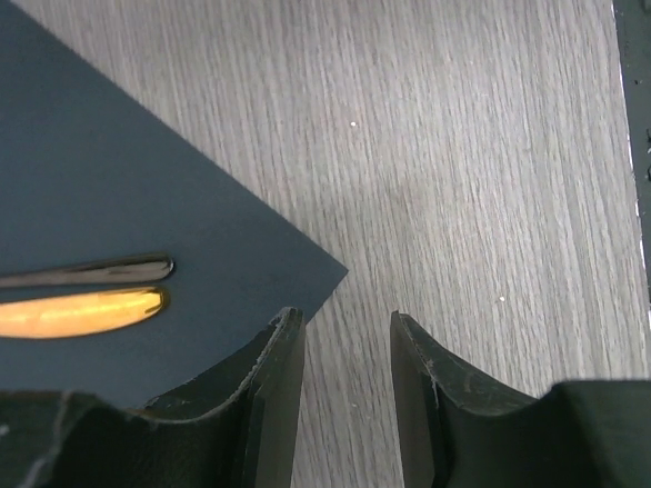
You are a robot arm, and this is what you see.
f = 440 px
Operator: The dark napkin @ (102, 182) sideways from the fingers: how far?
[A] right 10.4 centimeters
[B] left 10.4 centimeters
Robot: [B]
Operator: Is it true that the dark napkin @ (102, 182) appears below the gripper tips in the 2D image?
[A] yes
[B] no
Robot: [B]
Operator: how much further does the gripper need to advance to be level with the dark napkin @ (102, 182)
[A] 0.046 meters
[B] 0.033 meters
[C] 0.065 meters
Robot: [C]
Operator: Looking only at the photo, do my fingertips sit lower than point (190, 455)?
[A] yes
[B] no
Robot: [B]
